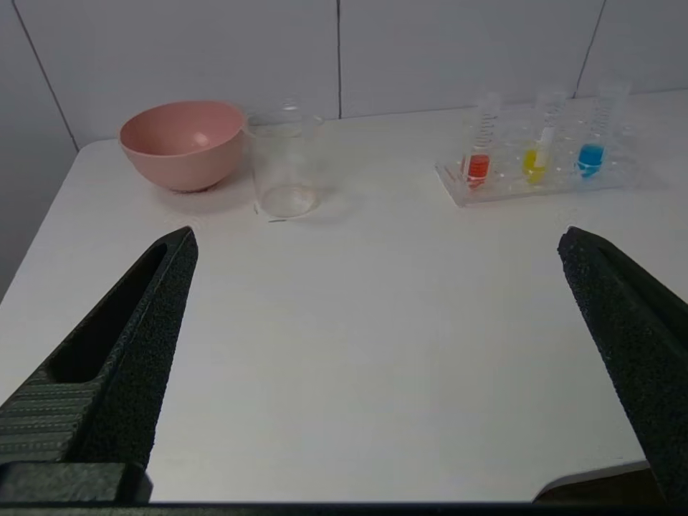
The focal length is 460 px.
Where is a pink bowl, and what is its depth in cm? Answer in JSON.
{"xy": [180, 138], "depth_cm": 60.8}
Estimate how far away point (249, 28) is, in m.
0.616
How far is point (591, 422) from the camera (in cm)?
34.6
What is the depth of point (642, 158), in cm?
59.4
